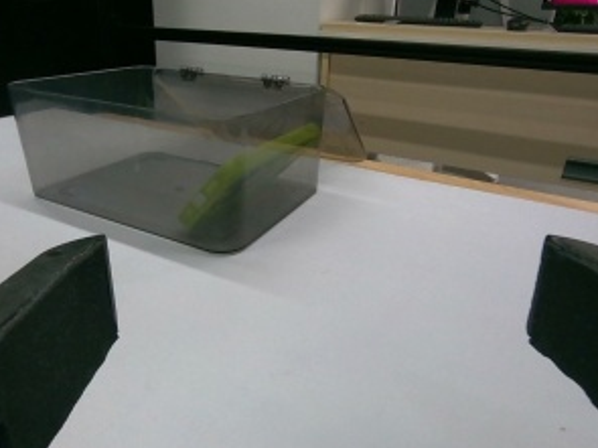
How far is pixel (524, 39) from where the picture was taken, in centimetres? 124.2 cm
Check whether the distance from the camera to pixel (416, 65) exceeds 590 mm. yes
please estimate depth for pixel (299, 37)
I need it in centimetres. 120.5 cm
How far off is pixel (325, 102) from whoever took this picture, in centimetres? 38.8 cm
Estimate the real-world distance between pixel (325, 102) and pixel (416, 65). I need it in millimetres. 1136 mm
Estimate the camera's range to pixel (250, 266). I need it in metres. 0.299 m
